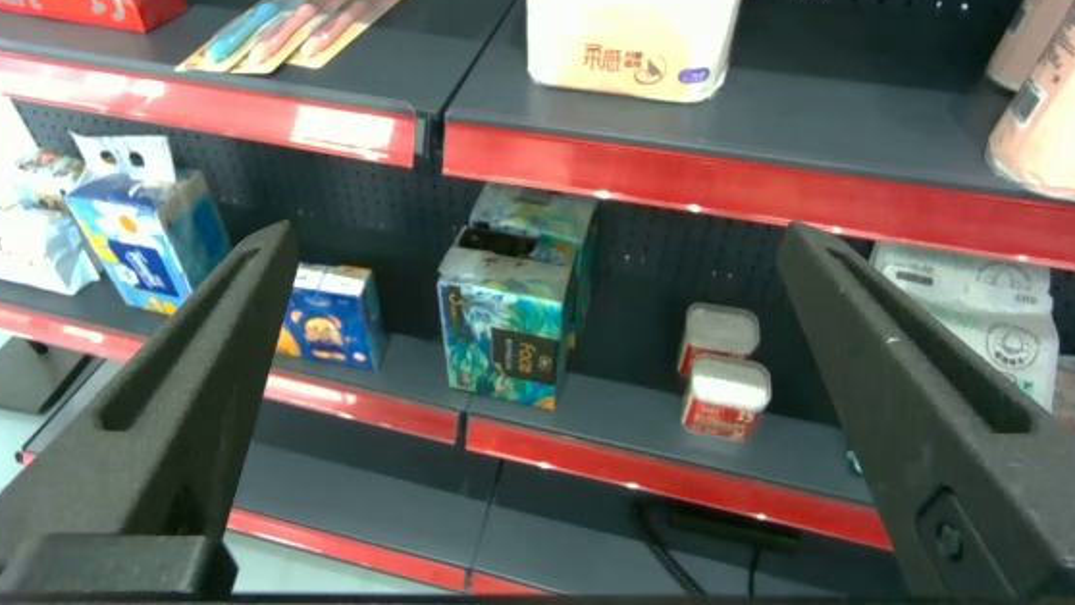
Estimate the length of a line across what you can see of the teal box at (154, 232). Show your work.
Physical span ≈ 16.0 cm
Edge pixels: (103, 263), (213, 198)
Span in the image = √((213 − 103)² + (263 − 198)²) = 128 px
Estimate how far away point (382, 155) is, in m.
0.494
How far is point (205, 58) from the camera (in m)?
0.532
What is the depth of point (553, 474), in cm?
106.1
